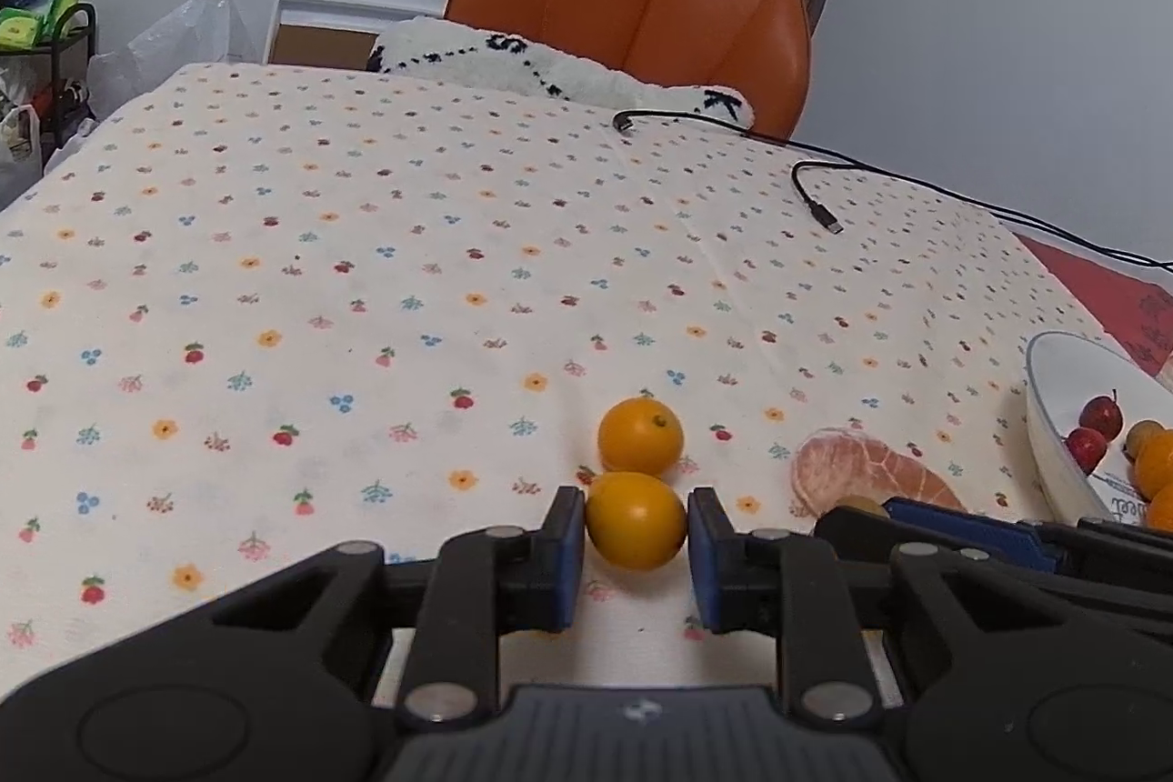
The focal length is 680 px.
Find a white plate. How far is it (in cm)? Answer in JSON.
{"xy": [1067, 370], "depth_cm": 31.4}
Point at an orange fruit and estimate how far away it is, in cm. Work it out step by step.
Position in the image: (638, 436)
Edges: (597, 436), (683, 436)
Apparent span = 683 - 597 = 86 px
Physical span ≈ 2.5 cm
Distance = focal length * physical span / apparent span = 680 * 2.5 / 86 = 19.8 cm
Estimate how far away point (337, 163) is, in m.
0.302
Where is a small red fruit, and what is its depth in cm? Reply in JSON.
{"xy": [1088, 444], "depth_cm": 26.0}
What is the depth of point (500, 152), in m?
0.363
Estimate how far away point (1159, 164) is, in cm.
81.0
